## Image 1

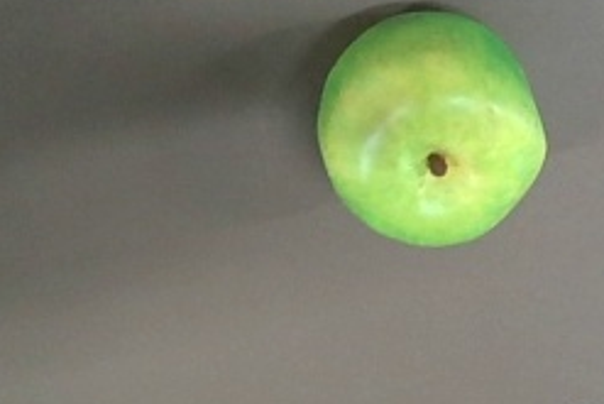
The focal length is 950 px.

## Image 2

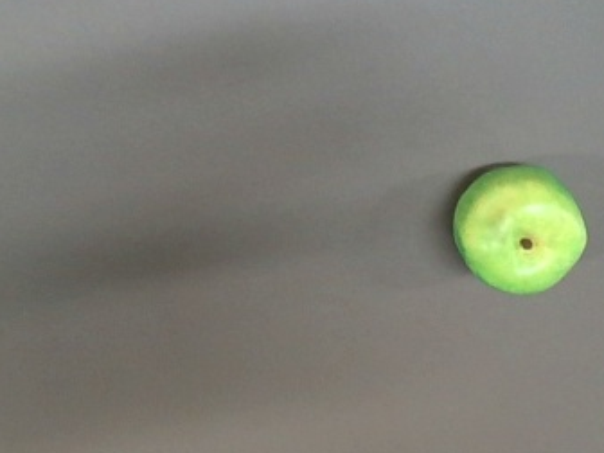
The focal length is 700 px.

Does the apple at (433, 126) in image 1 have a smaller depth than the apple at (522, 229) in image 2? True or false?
True.
